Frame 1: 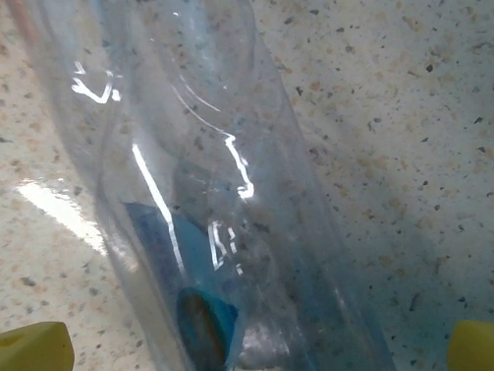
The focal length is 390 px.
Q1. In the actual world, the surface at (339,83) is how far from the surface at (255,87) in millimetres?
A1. 26

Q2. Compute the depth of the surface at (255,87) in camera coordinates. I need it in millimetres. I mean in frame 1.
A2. 122

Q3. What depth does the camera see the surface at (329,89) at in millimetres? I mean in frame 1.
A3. 121

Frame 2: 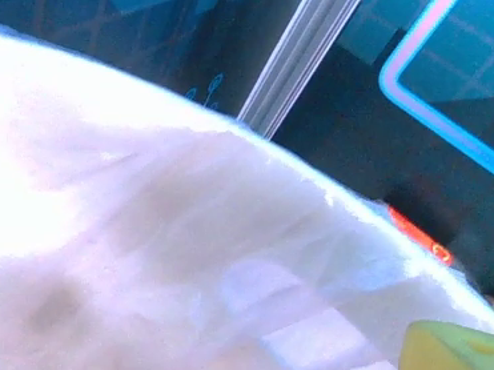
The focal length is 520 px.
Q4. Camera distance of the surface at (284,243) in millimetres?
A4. 126

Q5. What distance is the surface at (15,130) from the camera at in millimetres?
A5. 115

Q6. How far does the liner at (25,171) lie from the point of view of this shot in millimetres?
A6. 124

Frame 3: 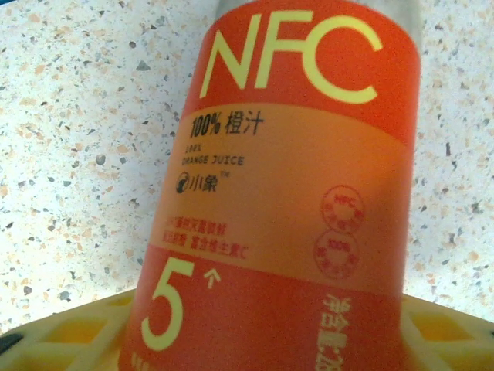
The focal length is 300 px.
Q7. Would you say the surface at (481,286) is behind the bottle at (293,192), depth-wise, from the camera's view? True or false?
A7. True.

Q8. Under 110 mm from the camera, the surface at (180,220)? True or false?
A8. True.

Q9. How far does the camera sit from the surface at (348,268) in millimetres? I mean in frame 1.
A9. 121

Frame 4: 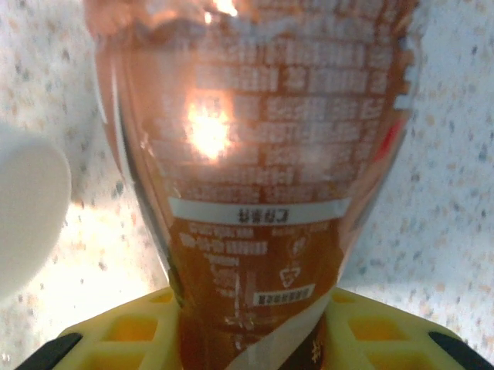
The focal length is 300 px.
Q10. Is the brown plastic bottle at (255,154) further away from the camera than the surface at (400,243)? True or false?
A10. False.

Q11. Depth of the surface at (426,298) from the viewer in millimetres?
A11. 103

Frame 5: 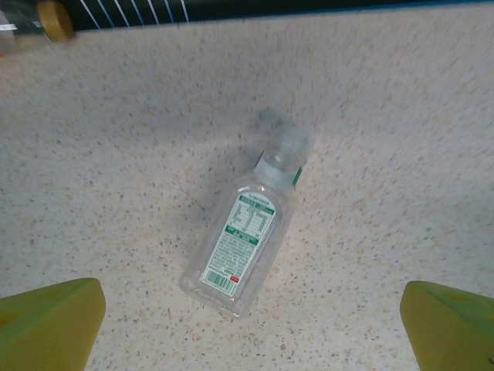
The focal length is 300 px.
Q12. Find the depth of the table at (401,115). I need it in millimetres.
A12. 309

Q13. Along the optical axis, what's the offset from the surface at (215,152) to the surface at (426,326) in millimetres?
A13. -226

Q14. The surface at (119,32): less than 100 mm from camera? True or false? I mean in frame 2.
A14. False.

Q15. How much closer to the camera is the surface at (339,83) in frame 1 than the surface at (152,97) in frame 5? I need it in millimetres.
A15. 207

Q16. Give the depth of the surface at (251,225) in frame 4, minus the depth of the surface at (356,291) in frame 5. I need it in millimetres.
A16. -214

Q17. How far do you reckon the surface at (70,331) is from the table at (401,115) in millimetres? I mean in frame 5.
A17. 329

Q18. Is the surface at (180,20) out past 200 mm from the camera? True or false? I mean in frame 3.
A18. False.

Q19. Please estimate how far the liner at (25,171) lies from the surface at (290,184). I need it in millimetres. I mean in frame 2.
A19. 65

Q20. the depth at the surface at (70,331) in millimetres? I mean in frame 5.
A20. 78

